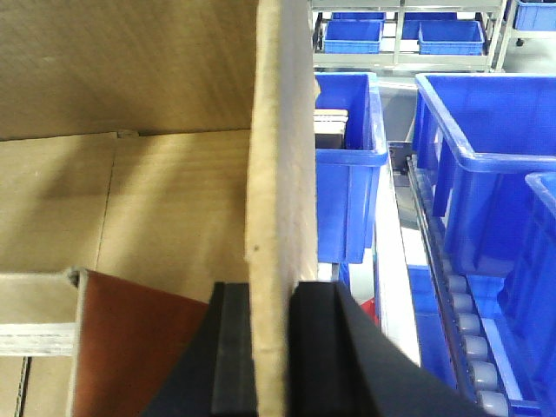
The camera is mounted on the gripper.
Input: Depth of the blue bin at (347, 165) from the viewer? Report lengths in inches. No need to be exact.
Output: The blue bin at (347, 165) appears at a camera distance of 20 in.
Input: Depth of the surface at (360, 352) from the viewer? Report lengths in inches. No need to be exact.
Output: The surface at (360, 352) appears at a camera distance of 3 in.
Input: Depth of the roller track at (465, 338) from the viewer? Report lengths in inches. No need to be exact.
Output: The roller track at (465, 338) appears at a camera distance of 19 in.
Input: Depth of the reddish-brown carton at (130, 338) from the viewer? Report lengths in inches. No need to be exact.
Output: The reddish-brown carton at (130, 338) appears at a camera distance of 7 in.
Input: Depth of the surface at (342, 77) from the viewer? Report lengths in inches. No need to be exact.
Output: The surface at (342, 77) appears at a camera distance of 34 in.
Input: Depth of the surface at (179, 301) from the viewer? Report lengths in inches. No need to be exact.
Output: The surface at (179, 301) appears at a camera distance of 9 in.
